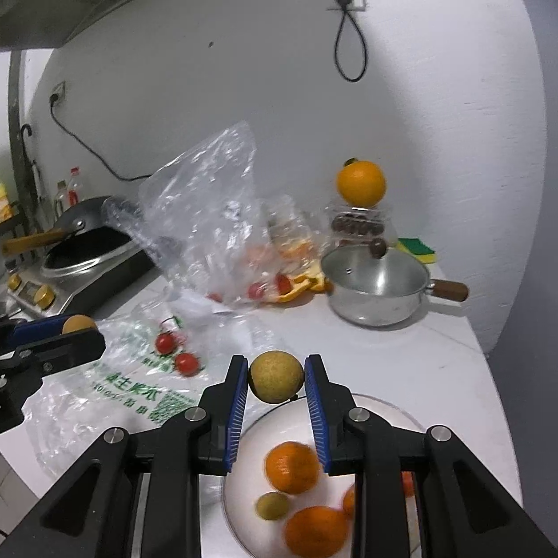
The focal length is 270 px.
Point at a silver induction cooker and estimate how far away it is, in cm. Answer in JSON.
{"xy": [80, 253], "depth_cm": 44.1}
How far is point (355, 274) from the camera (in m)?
0.42
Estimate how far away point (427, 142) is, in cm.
47.1
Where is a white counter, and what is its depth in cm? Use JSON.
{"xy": [448, 356], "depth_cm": 30.4}
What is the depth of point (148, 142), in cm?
62.8
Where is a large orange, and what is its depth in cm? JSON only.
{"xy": [360, 183], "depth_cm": 45.0}
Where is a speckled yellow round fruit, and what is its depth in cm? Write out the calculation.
Pixel: (276, 376)
Endpoints: (250, 389), (300, 364)
Span in pixels = sqrt((300 - 250)**2 + (389 - 364)**2) = 56 px
Actual span ~ 2.4 cm
Distance = focal length * actual span / span in pixels = 270 * 2.4 / 56 = 11.6 cm
